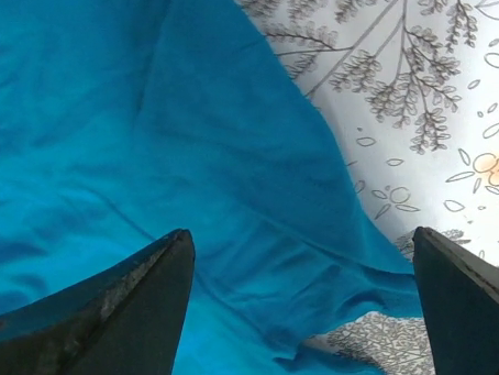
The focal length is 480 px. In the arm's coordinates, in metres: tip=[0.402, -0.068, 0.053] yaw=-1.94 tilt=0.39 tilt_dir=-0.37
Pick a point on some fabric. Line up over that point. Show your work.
Fabric: pixel (75, 114)
Going straight down, the gripper lands at: (303, 171)
Error right in the image ≈ -0.087 m
Error up in the image ≈ 0.024 m
Image right, in the arm's axes = (cos(yaw), sin(yaw)) = (cos(-1.94), sin(-1.94)) = (-0.361, -0.933)
Image up, in the arm's axes = (-sin(yaw), cos(yaw)) = (0.933, -0.361)
Move = error right × image right + error up × image up = -0.087 × (-0.361, -0.933) + 0.024 × (0.933, -0.361) = (0.054, 0.073) m
Goal = tip + move = (0.402, -0.068) + (0.054, 0.073) = (0.456, 0.005) m
Length of the move = √(0.054² + 0.073²) = 0.091 m
Lined up to begin with (within 0.02 m)? 0.091 ≥ 0.02, so no
